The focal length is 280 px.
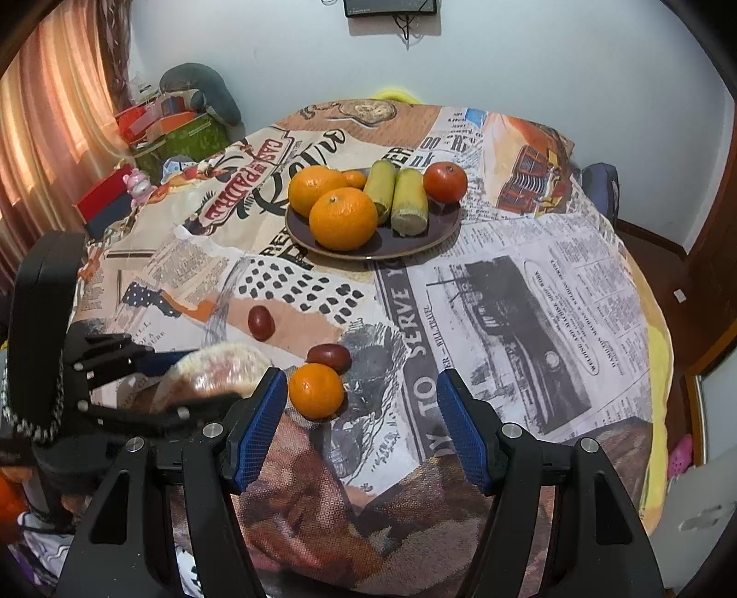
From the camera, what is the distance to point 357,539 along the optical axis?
0.355 ft

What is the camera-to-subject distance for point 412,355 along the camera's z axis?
20.4 centimetres

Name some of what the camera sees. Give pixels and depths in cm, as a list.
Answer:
- small orange tangerine (315, 390): 15.8 cm
- dark red grape (329, 357): 18.6 cm
- red tomato (445, 183): 26.9 cm
- dark round plate (443, 225): 27.6 cm

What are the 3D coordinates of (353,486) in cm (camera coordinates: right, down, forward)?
(-0.3, 9.9, 13.3)

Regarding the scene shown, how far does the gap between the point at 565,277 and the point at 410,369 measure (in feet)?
0.635

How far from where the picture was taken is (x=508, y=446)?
0.067 m

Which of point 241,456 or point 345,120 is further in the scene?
point 345,120

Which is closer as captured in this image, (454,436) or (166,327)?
(454,436)

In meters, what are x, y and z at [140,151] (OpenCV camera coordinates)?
(-1.227, -0.860, 1.059)

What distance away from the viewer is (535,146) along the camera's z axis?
399 millimetres

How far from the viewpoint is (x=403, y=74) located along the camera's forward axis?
98.1cm

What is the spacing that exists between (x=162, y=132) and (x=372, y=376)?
61.49 inches

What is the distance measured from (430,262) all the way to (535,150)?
14.96 inches

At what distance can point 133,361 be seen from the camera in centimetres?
14.9

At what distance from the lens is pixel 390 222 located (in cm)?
29.8

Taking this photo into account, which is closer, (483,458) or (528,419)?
(483,458)

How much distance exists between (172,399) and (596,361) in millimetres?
325

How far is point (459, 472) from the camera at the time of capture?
143mm
